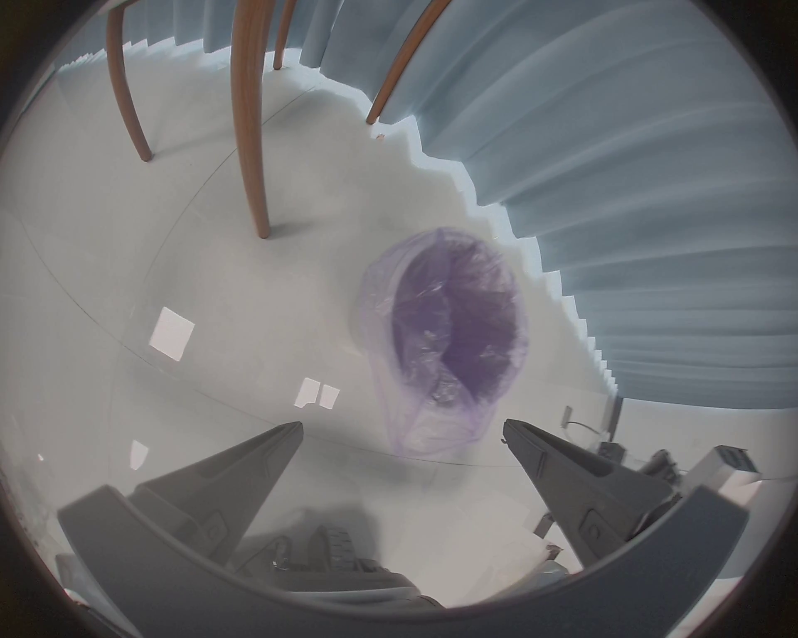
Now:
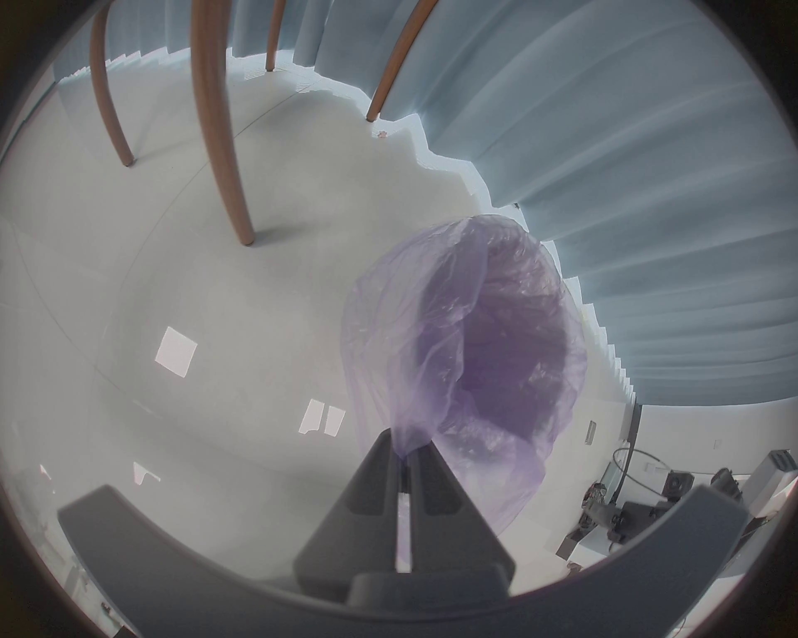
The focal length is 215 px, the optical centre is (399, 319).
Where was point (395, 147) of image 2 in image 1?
[392, 148]
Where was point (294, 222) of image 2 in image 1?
[302, 218]
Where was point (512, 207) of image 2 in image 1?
[497, 205]
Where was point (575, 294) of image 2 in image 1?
[554, 287]
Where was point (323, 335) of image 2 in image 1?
[327, 314]
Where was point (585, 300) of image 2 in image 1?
[565, 293]
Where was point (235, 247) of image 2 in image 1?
[253, 240]
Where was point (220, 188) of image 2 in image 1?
[248, 195]
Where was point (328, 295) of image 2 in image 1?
[332, 281]
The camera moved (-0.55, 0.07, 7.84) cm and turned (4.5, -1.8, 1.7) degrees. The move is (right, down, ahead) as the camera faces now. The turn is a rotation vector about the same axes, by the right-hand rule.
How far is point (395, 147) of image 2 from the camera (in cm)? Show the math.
Match in image 1: (392, 148)
Lens distortion: too large to triangulate
Estimated depth ≈ 43.7 cm
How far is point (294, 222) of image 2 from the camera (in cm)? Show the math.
Match in image 1: (302, 218)
Lens distortion: too large to triangulate
Estimated depth ≈ 33.3 cm
